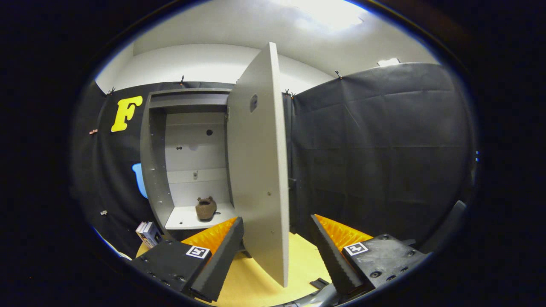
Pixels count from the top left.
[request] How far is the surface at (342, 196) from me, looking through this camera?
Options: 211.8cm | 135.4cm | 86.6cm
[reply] 86.6cm
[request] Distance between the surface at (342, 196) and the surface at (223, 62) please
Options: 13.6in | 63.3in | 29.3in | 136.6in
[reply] 63.3in
